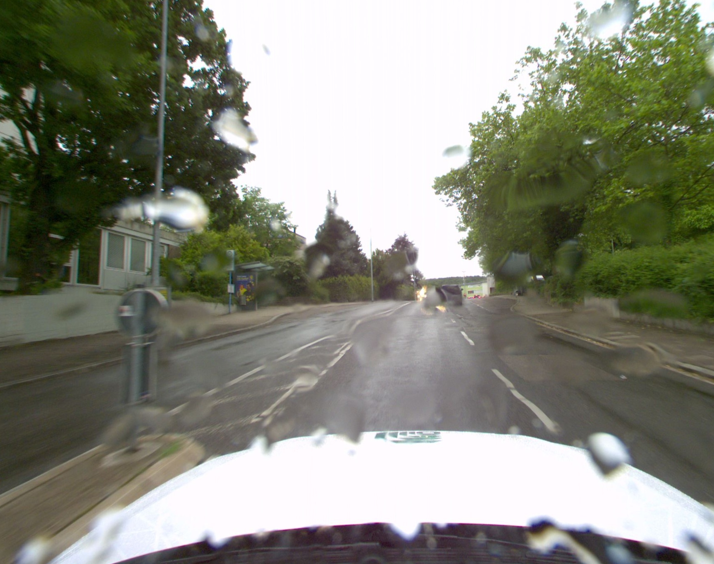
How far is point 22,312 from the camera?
38.0 ft

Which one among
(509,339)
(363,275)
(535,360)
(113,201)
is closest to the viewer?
(535,360)

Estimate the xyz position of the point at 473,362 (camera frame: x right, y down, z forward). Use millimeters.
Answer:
(2236, 1519, 7417)

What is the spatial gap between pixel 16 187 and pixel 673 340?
68.2 feet

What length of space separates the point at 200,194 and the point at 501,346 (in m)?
11.8

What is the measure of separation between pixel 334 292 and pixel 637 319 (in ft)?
116

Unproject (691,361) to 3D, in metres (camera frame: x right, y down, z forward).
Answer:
(5.89, 1.38, 6.43)

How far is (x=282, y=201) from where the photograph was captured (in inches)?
1560

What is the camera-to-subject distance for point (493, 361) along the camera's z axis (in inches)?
293

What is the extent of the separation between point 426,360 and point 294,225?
105 ft

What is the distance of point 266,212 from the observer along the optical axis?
3841cm

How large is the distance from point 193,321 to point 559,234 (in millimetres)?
19479

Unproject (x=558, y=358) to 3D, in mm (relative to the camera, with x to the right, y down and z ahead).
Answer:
(4035, 1500, 7580)

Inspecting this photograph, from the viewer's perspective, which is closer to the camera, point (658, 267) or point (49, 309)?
point (658, 267)

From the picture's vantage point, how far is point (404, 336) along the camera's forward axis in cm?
1171

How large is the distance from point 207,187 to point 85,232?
3.90m

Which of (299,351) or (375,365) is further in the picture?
(299,351)

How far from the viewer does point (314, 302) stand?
119 feet

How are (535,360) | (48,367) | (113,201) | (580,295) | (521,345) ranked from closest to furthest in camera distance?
(535,360) → (48,367) → (521,345) → (113,201) → (580,295)

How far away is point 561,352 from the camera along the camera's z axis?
8.35 metres

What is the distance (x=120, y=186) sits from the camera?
549 inches

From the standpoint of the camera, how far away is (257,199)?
37829 mm
